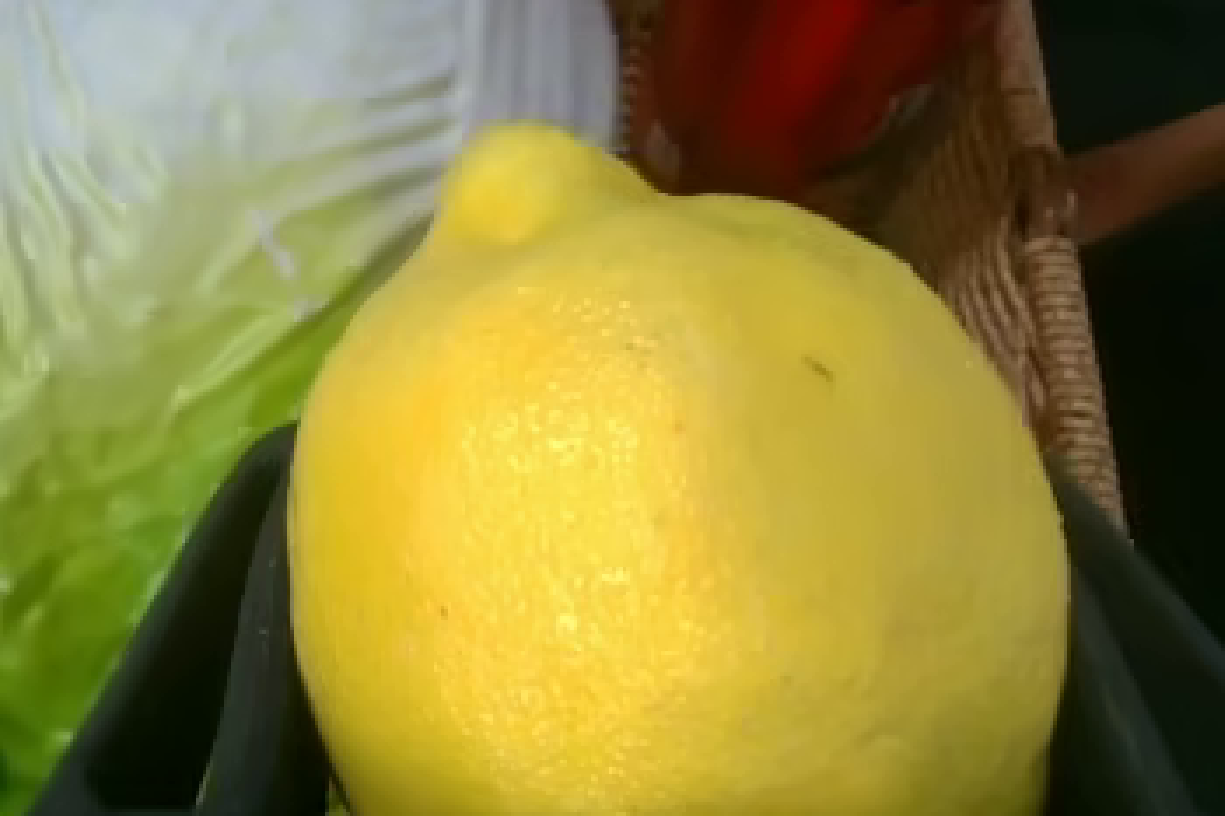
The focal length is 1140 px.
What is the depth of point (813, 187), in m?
0.234
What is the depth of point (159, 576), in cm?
13.3
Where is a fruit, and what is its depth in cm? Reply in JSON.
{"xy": [680, 537], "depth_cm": 7.7}
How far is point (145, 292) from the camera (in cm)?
13.0
